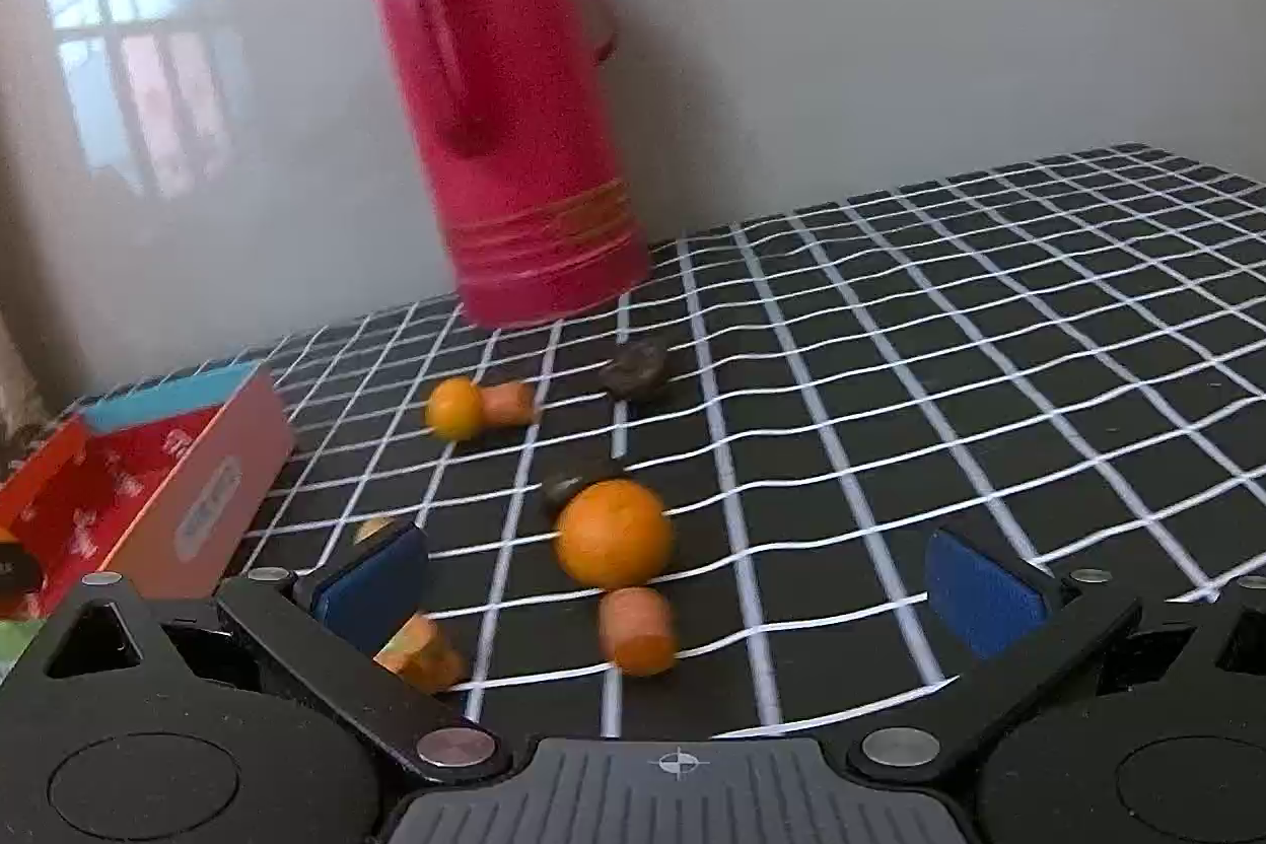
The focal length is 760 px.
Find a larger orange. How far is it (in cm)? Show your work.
Location: (615, 540)
Endpoints: (556, 540), (672, 527)
Size in the image = sqrt((672 - 556)^2 + (540 - 527)^2) = 117 px
Actual size ≈ 4.0 cm
Distance from the camera = focal length * actual size / size in the image = 760 * 4.0 / 117 = 26.0 cm
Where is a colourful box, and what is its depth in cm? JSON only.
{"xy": [119, 485], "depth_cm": 41.2}
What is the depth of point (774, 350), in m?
0.41
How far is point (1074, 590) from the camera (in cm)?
8.5
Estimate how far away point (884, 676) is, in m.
0.20
